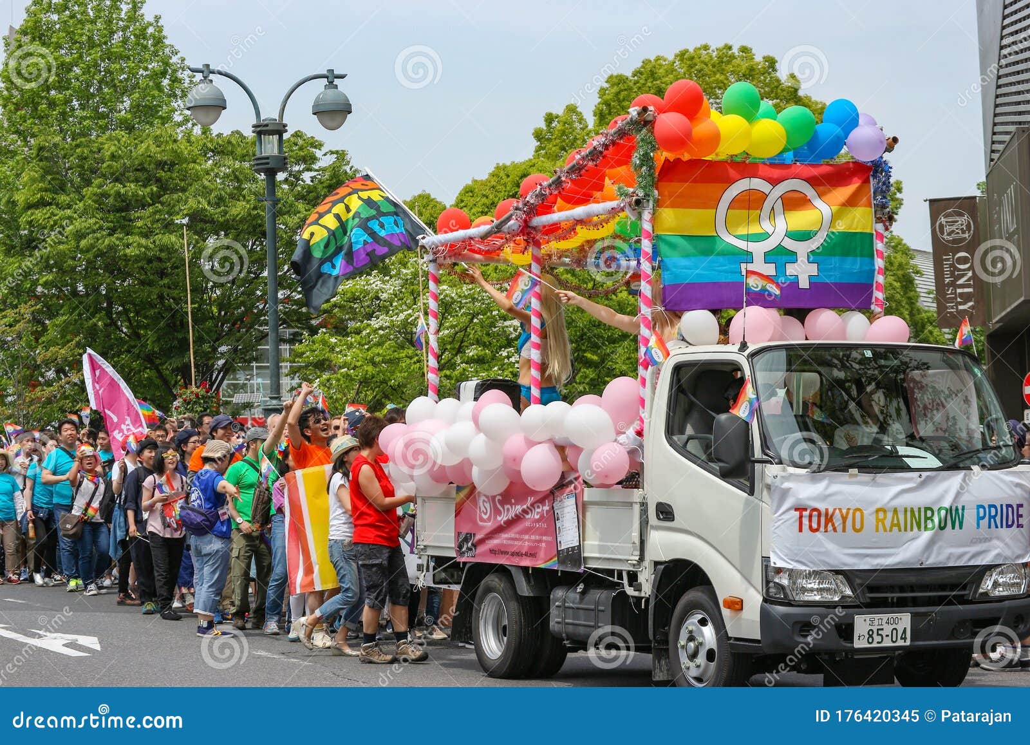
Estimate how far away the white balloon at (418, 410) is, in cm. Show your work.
Edges: (405, 410), (434, 410)
Physical size ≈ 23.1 cm
Size in the image = 434 − 405 = 29 px
Focal length ≈ 1420 px
Distance = focal length × physical size ÷ size in the image = 1420 × 23.1 ÷ 29 = 1131.1 cm
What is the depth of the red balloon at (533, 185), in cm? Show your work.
Edges: (519, 195), (547, 176)
Physical size ≈ 30.5 cm
Size in the image = √((547 − 519)² + (195 − 176)²) = 34 px
Distance = focal length × physical size ÷ size in the image = 1420 × 30.5 ÷ 34 = 1273.8 cm
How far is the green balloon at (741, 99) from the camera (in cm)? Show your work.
Edges: (723, 94), (760, 106)
Physical size ≈ 27.9 cm
Size in the image = √((760 − 723)² + (106 − 94)²) = 39 px
Distance = focal length × physical size ÷ size in the image = 1420 × 27.9 ÷ 39 = 1015.8 cm
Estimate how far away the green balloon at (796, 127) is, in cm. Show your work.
Edges: (790, 106), (803, 145)
Physical size ≈ 29.5 cm
Size in the image = √((803 − 790)² + (145 − 106)²) = 41 px
Distance = focal length × physical size ÷ size in the image = 1420 × 29.5 ÷ 41 = 1021.7 cm
